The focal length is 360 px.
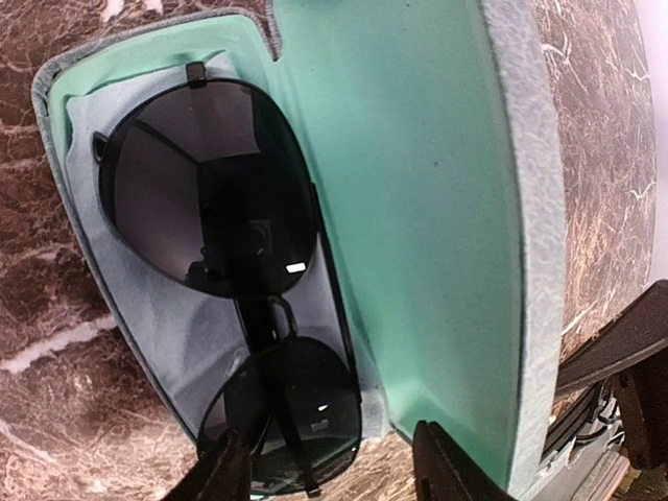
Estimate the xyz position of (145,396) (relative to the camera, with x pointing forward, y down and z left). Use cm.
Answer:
(10.5, 4.9, 6.1)

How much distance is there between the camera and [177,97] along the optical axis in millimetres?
83

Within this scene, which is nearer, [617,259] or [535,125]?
[535,125]

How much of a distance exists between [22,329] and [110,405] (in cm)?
3.9

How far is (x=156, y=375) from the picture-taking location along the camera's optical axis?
0.091m

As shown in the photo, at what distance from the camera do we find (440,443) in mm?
77

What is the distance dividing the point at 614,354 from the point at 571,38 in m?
0.262

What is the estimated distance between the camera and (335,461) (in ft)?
0.344

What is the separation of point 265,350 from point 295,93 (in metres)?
0.074

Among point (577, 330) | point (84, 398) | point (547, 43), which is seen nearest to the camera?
point (84, 398)

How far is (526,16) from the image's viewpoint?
40 mm

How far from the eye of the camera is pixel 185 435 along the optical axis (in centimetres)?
11.3

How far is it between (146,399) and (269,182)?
0.084m

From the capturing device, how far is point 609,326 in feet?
0.302

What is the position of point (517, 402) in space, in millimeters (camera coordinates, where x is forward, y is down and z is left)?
(61, 30, -39)

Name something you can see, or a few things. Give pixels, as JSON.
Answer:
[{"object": "black wire-framed sunglasses", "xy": [209, 198]}]

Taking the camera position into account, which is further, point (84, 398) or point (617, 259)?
point (617, 259)

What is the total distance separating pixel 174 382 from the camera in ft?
0.310
